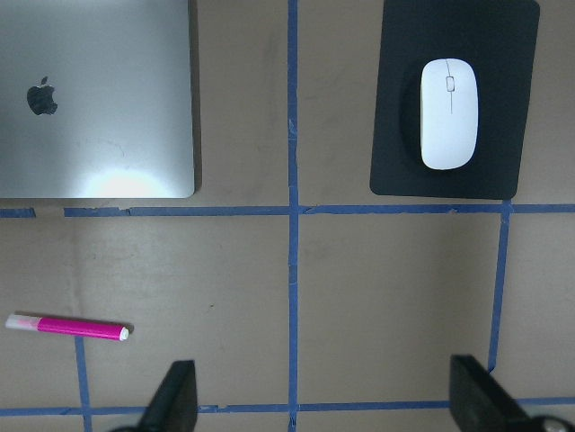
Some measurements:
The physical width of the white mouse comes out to 2.3 inches.
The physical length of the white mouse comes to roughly 4.4 inches.
